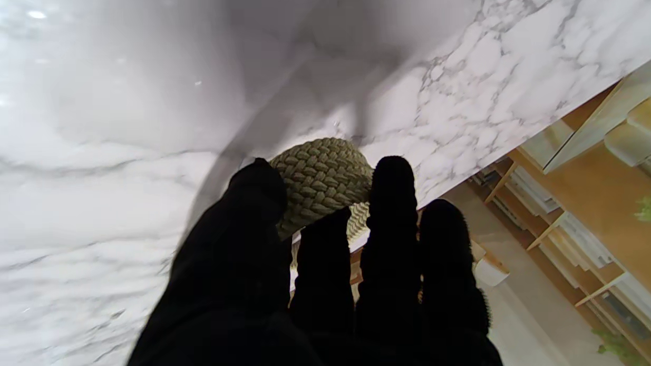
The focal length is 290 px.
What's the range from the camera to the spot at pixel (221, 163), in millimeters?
144 millimeters
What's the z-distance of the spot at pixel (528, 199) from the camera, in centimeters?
57.0 centimeters
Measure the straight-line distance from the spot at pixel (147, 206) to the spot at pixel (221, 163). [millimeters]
45 millimeters
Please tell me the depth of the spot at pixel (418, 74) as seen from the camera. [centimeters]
15.8 centimeters
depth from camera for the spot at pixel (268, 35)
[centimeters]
10.2 centimeters
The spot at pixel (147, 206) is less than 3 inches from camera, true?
no
